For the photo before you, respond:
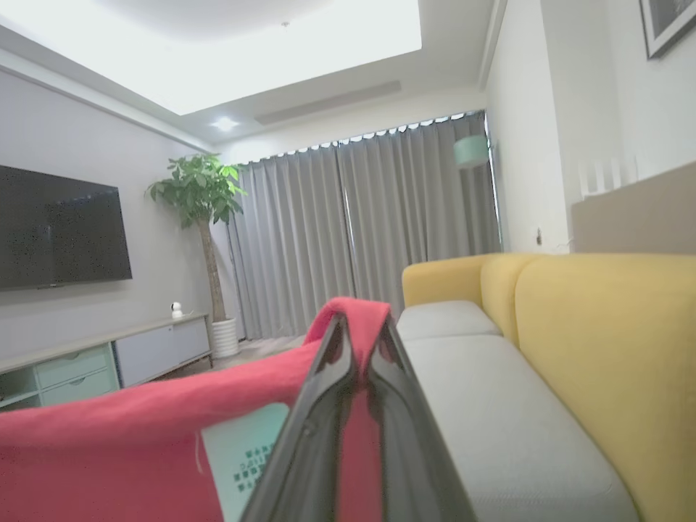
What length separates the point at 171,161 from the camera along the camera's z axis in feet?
11.594

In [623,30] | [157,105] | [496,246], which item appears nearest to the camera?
[623,30]

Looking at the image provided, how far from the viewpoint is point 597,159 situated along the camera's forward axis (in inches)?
63.67

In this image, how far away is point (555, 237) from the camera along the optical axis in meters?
1.855

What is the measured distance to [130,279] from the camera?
9.321ft

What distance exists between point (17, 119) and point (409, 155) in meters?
3.100

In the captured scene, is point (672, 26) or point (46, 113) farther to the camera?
point (46, 113)

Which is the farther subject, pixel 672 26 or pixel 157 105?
pixel 157 105

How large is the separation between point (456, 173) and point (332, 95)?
4.728ft

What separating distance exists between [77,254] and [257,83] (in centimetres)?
200.4

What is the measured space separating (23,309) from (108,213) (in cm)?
90.4

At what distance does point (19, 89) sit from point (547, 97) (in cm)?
314.1

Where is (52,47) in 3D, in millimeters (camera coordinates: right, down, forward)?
(-1892, -1369, 2341)

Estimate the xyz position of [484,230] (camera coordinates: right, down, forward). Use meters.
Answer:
(1.378, -0.302, 3.593)

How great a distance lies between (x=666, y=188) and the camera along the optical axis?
0.904 meters

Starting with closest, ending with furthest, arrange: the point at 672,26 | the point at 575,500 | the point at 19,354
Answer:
the point at 575,500, the point at 672,26, the point at 19,354

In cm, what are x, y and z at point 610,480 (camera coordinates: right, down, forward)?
(44.6, 37.2, 55.2)

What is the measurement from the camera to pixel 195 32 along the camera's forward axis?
2569 mm

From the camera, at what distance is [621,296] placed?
62.6 cm

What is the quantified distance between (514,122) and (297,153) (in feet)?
7.704

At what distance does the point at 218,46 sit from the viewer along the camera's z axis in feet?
8.995

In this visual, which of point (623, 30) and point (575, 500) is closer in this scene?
point (575, 500)

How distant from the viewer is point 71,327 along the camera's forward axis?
230.9 centimetres
